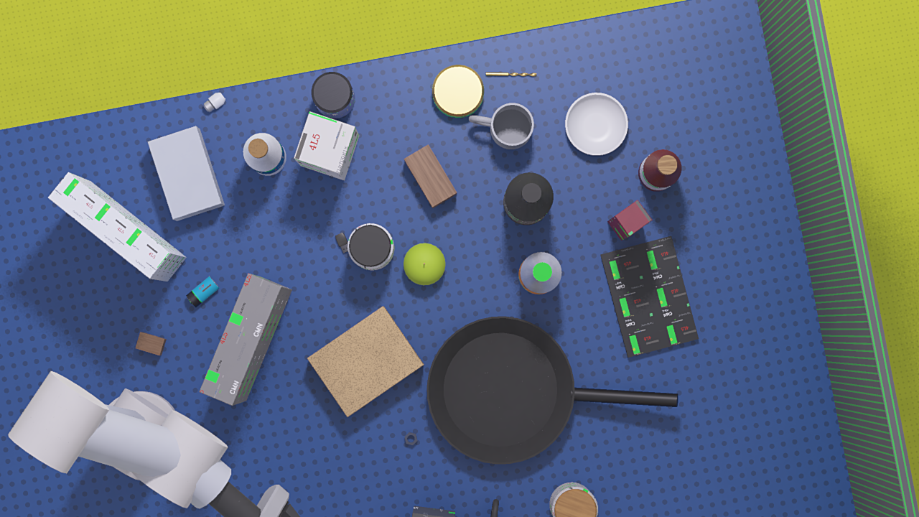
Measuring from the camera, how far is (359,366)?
171.99 inches

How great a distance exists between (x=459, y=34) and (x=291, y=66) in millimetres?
325

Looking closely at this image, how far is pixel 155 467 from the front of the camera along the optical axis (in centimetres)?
395.3

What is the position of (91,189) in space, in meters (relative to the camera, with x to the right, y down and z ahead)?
(-0.573, -0.108, 4.217)

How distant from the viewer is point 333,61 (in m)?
5.12

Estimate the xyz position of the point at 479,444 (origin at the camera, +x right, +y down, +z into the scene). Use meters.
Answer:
(0.033, 0.304, 4.418)

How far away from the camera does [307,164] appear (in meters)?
4.30

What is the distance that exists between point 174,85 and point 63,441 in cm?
143.3

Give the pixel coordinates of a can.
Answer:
(333, 95)

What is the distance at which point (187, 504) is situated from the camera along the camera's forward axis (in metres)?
4.01

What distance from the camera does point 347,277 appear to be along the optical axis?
4.43 metres

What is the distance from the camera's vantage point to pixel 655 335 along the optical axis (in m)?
4.42

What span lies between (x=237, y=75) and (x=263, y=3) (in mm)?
145

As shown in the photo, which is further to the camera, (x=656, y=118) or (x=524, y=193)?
(x=656, y=118)

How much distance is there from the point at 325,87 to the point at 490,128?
284mm

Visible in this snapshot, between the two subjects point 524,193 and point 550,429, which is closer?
point 524,193

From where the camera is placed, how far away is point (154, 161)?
4.37 meters
